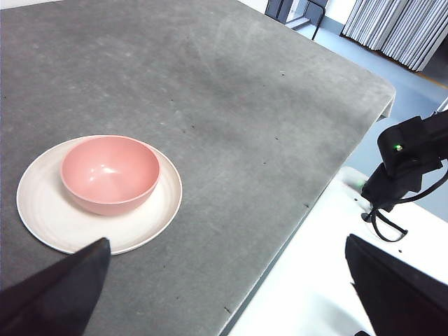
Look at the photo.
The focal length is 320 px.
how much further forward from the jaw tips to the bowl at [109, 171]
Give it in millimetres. approximately 333 mm
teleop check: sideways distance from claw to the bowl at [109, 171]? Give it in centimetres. left 17.7 cm
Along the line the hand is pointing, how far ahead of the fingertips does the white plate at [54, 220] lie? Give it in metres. approximately 0.248 m
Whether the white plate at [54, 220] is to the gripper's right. no
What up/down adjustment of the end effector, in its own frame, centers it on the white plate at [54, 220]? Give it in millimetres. down 130 mm
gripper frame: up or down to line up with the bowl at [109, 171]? down
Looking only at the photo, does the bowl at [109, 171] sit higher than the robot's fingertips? yes
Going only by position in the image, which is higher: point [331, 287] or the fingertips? the fingertips
